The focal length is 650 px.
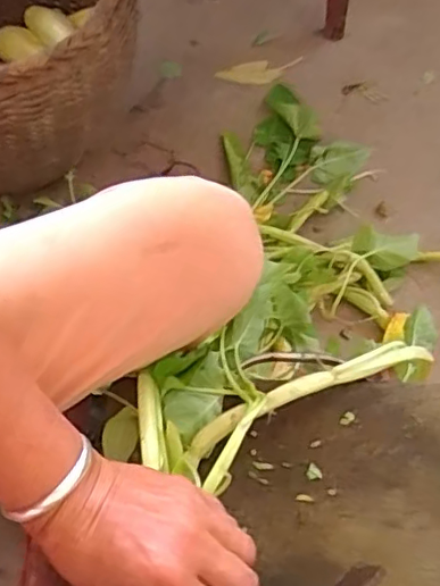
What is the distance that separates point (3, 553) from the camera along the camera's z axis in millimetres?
759

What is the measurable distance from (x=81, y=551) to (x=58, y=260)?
0.169m

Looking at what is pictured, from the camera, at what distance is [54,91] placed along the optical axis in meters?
0.729

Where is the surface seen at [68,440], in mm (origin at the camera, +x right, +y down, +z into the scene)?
(-89, 84, 369)

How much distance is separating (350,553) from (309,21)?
3.431ft

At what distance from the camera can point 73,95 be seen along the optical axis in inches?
29.71

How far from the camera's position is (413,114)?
3.678 feet

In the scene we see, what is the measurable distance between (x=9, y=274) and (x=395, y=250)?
0.642 m

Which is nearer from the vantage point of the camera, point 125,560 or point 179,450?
point 125,560

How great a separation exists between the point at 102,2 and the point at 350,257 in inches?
18.07

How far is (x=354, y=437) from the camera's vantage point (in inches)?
18.28

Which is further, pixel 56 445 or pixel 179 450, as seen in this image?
pixel 179 450

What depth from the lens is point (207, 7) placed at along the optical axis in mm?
1235

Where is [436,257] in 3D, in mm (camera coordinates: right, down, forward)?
(303, -55, 993)

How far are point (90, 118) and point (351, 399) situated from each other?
1.703 ft

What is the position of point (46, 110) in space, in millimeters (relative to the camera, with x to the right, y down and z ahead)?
(-209, -218, 739)

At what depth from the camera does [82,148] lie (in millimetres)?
851

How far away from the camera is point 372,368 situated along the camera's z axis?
484mm

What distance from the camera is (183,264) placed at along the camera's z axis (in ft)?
1.344

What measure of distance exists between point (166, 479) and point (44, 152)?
55.5 cm
